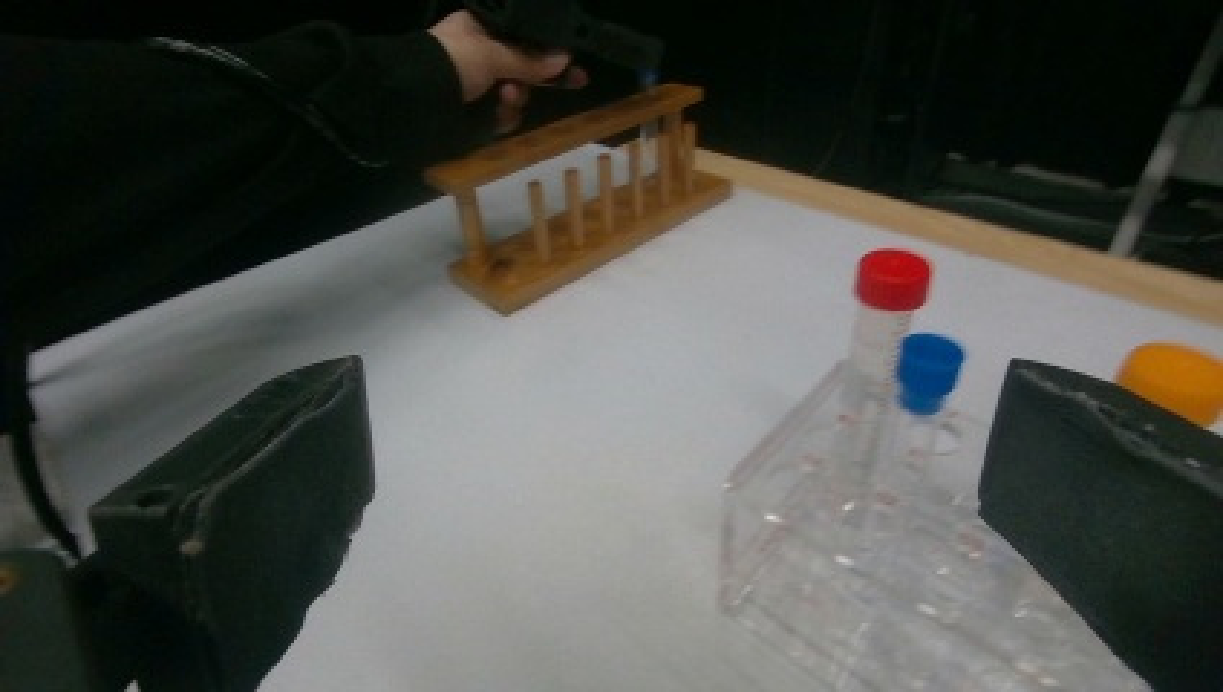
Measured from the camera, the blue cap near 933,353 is 7 inches away.
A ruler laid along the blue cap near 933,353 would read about 1 inch.
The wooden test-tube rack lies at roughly 17 inches from the camera.
